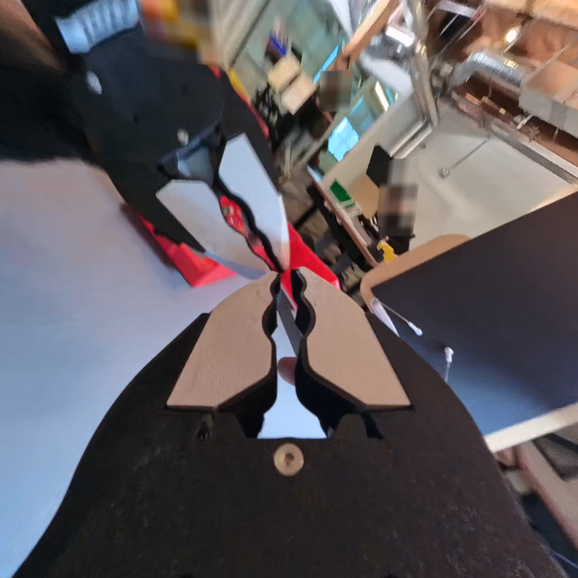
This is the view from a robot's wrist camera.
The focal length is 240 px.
Measured from the camera, the spot at pixel 461,220 is 405 cm away.
The z-distance from the camera to the spot at pixel 461,204 is 408 cm.
In camera coordinates, the spot at pixel 247,566 has a depth of 4 cm.
